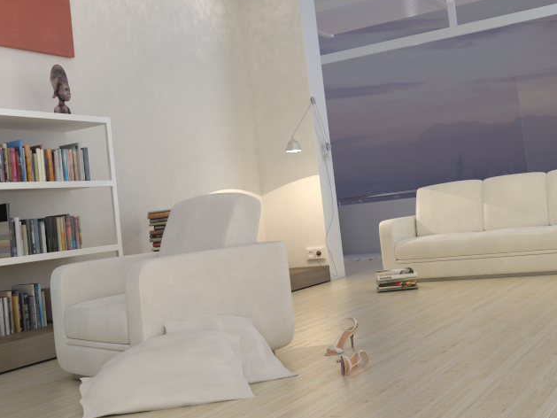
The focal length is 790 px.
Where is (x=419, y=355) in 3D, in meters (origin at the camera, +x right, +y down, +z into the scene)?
(0.64, 0.67, 3.65)

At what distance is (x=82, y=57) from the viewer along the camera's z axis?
243 inches

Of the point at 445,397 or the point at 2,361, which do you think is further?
the point at 2,361

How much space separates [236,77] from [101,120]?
2.79 m

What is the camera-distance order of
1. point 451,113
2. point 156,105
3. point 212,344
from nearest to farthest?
point 212,344, point 156,105, point 451,113

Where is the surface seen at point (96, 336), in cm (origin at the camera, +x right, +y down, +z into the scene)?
(-84, 59, 368)

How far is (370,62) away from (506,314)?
35.4 ft

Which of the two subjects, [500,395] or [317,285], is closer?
[500,395]

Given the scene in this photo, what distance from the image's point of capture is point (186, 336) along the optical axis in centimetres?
334

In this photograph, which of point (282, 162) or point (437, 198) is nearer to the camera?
point (437, 198)

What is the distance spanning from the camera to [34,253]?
5065 millimetres

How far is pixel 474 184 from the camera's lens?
24.2 feet

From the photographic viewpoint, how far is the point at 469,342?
385 cm

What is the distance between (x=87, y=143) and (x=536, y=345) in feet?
12.6

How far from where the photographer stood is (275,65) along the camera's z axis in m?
8.22

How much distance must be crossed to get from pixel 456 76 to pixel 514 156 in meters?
1.91

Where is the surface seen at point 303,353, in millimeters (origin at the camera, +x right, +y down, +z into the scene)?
(125, 729, 4023)

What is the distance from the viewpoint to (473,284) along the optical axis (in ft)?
20.8

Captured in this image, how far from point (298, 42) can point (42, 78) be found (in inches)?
123

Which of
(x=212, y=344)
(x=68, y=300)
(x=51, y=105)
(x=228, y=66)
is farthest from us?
(x=228, y=66)

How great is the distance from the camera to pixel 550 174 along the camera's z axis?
23.1 feet

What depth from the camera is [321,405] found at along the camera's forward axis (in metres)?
2.92

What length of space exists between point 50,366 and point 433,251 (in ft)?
11.8
